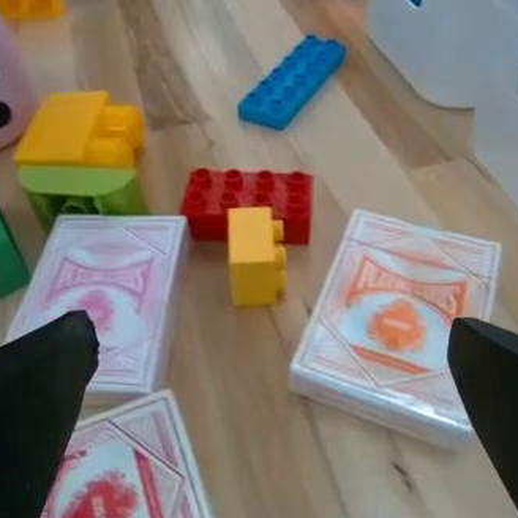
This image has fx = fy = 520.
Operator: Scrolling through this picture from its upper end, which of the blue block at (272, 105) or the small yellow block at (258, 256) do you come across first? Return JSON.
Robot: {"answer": "the blue block"}
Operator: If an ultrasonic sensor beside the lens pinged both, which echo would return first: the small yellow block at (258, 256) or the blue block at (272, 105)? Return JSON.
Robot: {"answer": "the small yellow block"}
